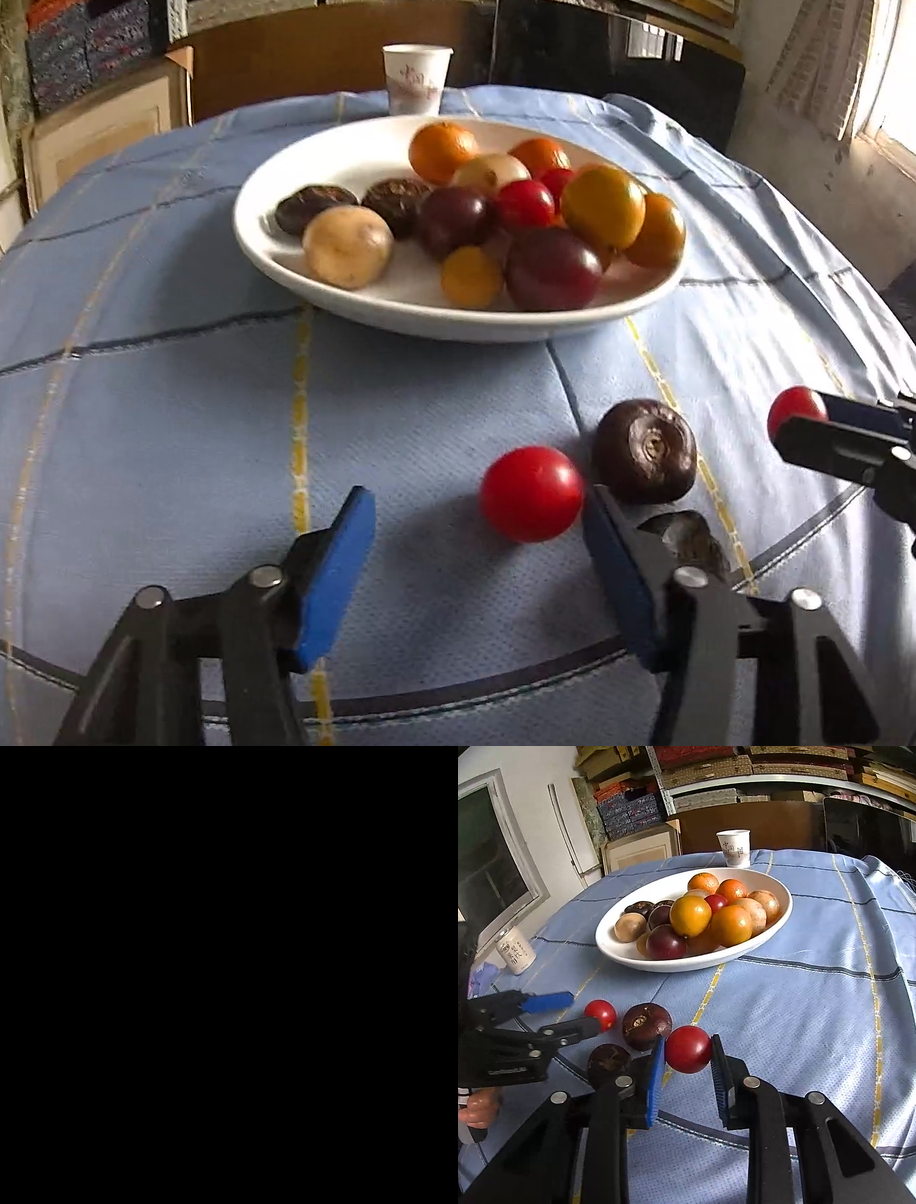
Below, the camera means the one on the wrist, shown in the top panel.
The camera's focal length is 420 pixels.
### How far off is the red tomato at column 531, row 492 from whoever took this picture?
approx. 4.5in

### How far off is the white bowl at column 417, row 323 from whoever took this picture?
approx. 5.7in

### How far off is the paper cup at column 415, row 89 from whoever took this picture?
approx. 14.2in

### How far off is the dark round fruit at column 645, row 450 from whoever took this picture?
approx. 5.3in

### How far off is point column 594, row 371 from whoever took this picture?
approx. 7.1in

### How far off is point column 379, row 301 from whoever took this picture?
approx. 5.5in

